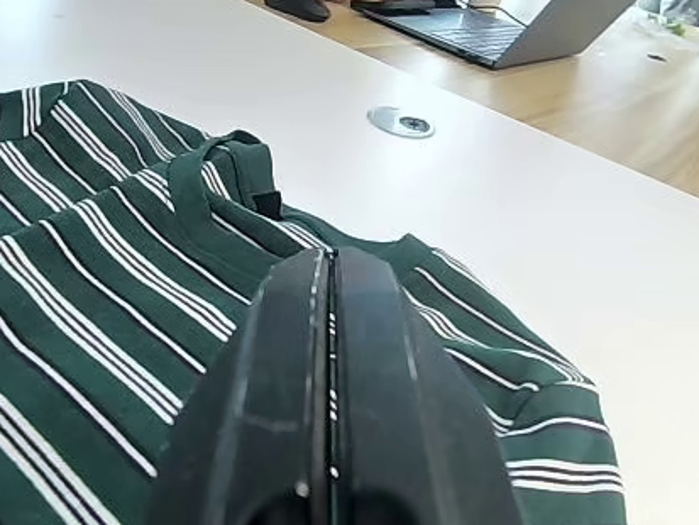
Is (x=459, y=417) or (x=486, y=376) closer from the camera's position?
(x=459, y=417)

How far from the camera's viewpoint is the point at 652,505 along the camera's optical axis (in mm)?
202

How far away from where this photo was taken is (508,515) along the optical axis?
0.185 feet

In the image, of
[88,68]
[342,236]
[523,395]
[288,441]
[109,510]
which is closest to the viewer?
[288,441]

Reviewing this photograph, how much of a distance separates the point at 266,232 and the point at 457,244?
130 millimetres

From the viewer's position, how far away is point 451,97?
53.0 cm

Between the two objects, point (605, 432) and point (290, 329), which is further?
point (605, 432)

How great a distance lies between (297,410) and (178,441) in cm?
1.5

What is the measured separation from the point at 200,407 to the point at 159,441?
11.7 centimetres

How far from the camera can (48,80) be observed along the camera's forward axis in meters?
0.369

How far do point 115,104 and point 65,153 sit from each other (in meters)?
0.053

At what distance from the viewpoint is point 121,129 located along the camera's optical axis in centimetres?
29.2

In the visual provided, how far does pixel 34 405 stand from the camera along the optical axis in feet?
0.537

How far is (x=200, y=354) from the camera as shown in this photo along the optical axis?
0.187 m

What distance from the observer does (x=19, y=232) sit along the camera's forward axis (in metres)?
0.214

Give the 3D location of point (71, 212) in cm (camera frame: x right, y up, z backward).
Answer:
(-12.8, 2.3, -22.9)

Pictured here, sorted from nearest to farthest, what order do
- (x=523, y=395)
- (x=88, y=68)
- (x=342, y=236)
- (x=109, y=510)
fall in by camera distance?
(x=109, y=510), (x=523, y=395), (x=342, y=236), (x=88, y=68)

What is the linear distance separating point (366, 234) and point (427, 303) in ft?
0.232

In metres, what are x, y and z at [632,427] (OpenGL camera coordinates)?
(0.121, -0.071, -0.231)

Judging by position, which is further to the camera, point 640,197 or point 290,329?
point 640,197

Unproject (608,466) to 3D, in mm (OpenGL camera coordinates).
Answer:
(85, -67, -177)

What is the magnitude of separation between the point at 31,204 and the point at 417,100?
1.205ft

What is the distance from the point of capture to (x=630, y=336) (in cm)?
28.1
